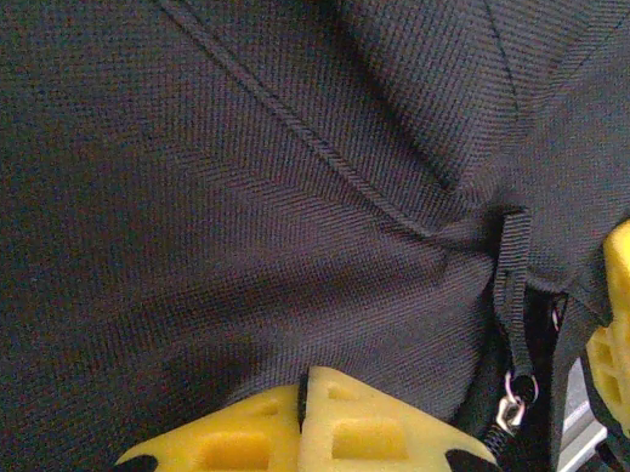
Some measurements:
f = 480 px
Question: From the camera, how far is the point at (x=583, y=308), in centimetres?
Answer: About 15.1 cm from the camera.

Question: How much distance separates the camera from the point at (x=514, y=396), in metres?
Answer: The depth is 0.143 m.

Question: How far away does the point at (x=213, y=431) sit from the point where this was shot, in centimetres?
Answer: That's 6.6 cm.

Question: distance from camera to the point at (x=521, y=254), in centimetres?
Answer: Maybe 13.8 cm.

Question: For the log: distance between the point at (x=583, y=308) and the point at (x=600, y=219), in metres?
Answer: About 0.028 m.

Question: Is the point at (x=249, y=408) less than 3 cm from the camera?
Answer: no

